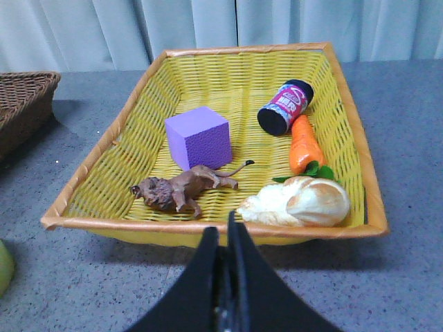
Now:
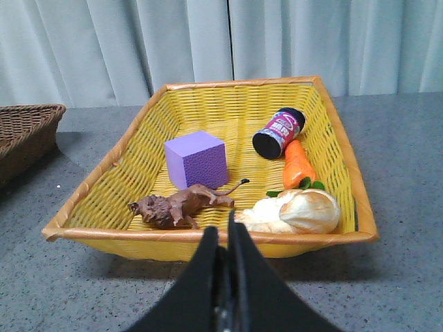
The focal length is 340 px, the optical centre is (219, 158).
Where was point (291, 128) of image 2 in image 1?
[298, 103]
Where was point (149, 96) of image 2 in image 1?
[147, 59]
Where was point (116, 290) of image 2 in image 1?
[119, 275]
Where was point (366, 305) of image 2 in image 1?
[371, 296]
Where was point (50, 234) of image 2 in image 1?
[49, 224]
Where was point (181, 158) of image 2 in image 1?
[183, 138]
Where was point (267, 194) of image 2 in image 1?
[273, 179]
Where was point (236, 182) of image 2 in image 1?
[240, 161]
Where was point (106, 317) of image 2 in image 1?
[110, 304]
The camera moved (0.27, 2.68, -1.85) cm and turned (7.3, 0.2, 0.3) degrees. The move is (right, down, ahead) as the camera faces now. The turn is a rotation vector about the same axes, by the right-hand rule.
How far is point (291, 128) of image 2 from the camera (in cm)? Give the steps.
In image 1: (298, 103)
Lens distortion: small
Without the rotation = (298, 103) rotated by (-7.3, -0.2, -0.3) degrees = (296, 146)
Shift in y = 146 - 128 = 18 px
Pixels from centre = 146 - 158 = -12 px
Depth = (focal length × move down - pixels from centre × move ahead) / shift = (340 × 2.68 - (-12) × (-1.85)) / 18 = (911.2 - 22.2) / 18 = 889 / 18 = 49.4 cm
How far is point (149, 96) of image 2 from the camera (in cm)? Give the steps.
In image 1: (147, 59)
Lens distortion: small
Without the rotation = (147, 59) rotated by (-7.3, -0.2, -0.3) degrees = (147, 105)
Shift in y = 105 - 96 = 9 px, too small to triangulate
Depth by eye ≈ 78.7 cm
